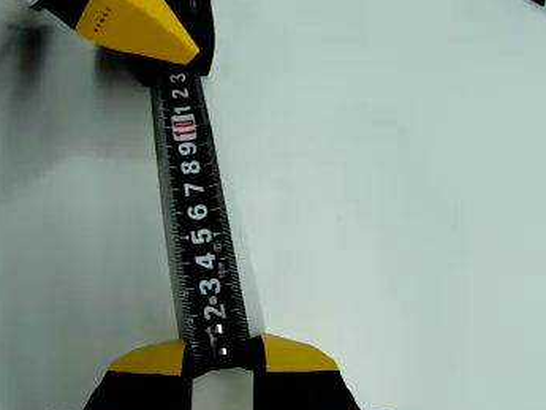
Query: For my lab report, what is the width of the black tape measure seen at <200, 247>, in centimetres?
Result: roughly 2.3cm
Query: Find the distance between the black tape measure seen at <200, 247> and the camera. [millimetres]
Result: roughly 121mm
